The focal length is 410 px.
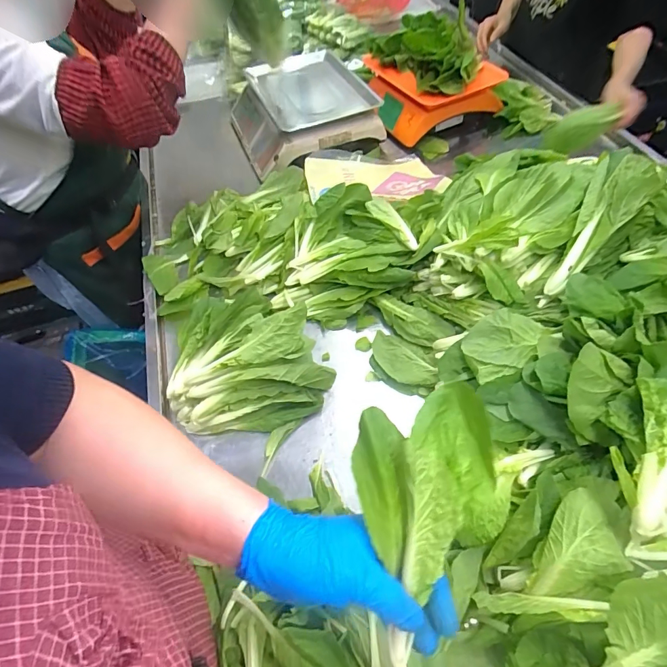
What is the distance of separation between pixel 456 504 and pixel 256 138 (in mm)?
961

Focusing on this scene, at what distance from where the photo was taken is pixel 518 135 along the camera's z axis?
0.991 m

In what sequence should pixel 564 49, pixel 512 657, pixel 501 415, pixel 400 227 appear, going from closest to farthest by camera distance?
pixel 512 657, pixel 501 415, pixel 400 227, pixel 564 49

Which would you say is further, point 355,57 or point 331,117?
point 355,57

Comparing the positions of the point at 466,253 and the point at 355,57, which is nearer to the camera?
the point at 466,253

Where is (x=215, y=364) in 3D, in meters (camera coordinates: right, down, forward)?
(-0.161, 0.042, 0.562)

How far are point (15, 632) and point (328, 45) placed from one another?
131.9 centimetres

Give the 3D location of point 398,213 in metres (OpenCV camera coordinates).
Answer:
(0.112, -0.207, 0.714)

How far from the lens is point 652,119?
159.7cm

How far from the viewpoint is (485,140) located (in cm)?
100.2

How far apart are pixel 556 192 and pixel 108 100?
635 mm

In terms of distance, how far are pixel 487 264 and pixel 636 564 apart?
0.368 metres

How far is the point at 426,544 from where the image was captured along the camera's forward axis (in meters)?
0.287

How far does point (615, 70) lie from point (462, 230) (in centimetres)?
65.7

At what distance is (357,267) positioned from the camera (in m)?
0.677

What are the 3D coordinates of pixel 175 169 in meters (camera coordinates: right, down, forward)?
(-0.469, -0.489, 1.226)

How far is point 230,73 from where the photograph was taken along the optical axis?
1.216 meters

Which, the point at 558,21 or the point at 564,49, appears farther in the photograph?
the point at 564,49

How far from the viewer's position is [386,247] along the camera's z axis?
68.1 centimetres

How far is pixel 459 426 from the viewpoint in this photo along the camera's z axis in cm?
31.8

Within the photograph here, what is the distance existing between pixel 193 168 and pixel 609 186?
109.5cm

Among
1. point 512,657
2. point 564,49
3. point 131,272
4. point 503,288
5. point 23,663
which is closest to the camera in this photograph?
point 23,663

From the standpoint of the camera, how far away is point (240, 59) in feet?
3.661
